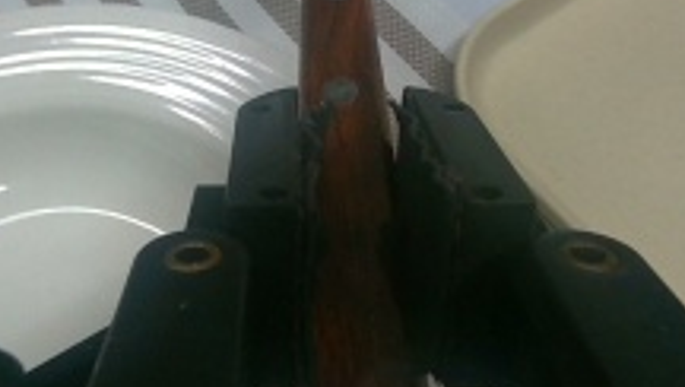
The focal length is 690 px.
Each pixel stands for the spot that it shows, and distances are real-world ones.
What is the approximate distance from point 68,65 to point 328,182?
0.12 m

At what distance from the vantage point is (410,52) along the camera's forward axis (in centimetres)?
22.3

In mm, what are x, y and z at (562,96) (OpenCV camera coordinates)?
(65, -29, 210)

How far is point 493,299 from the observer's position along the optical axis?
8.2cm

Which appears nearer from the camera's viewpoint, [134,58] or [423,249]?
[423,249]

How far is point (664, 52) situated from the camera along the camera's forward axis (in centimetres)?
21.7

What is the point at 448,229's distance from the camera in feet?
0.26

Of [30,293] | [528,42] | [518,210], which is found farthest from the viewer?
[528,42]

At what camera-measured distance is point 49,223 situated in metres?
0.19

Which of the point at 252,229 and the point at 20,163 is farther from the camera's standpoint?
the point at 20,163

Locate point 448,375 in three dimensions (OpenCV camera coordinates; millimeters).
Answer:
(12, 21, 86)

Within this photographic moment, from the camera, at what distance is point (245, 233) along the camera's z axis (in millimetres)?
80

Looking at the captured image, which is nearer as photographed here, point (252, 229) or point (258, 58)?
point (252, 229)

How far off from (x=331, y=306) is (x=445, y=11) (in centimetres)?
16.4

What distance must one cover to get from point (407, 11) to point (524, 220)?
166 millimetres

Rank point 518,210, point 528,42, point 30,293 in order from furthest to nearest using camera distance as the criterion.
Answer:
point 528,42 > point 30,293 > point 518,210

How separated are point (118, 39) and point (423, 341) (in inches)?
5.49

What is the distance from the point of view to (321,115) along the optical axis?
0.11 metres

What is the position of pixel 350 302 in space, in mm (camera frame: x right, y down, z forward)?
(1, 14, 90)

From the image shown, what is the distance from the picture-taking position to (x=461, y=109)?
10.1 centimetres

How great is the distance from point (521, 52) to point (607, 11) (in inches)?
1.31

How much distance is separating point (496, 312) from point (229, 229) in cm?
3.2

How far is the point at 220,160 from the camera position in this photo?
0.18 m
